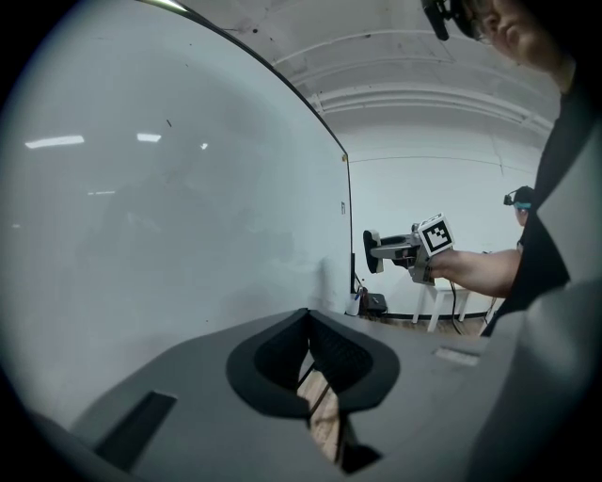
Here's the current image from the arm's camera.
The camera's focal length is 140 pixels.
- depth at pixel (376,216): 1710 millimeters
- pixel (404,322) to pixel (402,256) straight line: 1976 millimeters
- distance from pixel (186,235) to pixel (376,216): 1933 millimeters
